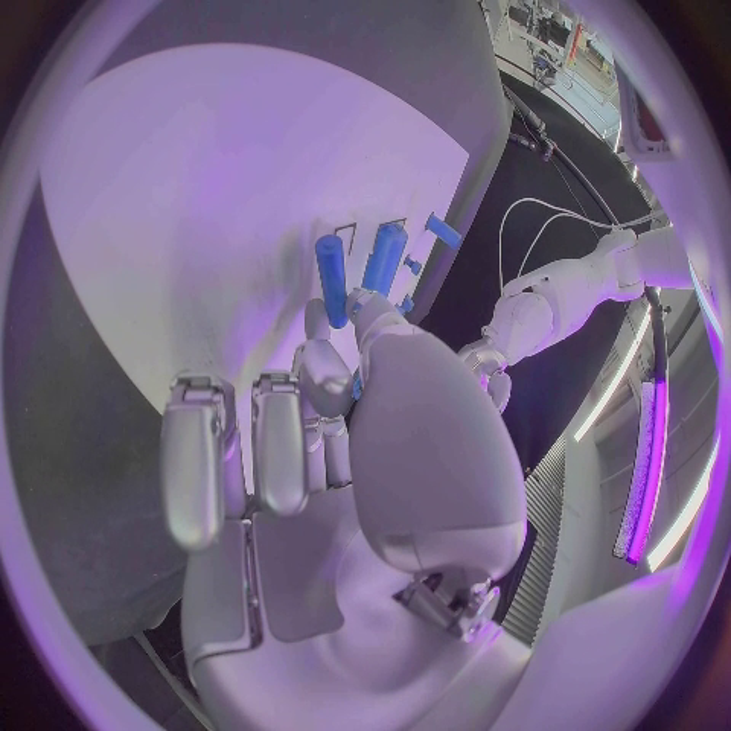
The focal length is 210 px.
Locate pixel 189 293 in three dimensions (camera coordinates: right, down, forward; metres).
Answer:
(-0.068, -0.023, 0.065)

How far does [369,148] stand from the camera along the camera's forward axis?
0.095m

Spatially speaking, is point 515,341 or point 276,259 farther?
point 515,341

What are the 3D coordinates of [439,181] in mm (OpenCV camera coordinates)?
(93, -165, 186)

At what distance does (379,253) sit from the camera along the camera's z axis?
0.131 meters

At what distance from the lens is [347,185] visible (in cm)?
10.1

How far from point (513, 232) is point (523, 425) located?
0.768 m

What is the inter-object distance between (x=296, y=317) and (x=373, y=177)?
92 millimetres

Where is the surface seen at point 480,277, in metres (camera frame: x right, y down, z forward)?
(0.432, -0.244, 0.621)

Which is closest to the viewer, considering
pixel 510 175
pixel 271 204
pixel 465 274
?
pixel 271 204

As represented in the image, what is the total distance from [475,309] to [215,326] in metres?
0.792

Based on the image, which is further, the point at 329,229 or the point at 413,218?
the point at 413,218

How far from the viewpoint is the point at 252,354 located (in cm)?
11.8

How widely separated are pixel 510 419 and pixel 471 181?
0.959m

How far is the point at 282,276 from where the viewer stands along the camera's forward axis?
0.105 metres

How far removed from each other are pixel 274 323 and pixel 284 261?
34 mm

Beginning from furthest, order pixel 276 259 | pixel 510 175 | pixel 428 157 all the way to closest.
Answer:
pixel 510 175 > pixel 428 157 > pixel 276 259

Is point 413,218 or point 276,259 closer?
point 276,259

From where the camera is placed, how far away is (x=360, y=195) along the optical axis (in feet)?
0.374

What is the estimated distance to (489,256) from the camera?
573 mm

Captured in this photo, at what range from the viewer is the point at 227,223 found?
64 millimetres

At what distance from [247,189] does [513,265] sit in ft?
2.474

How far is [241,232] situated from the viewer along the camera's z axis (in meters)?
0.071
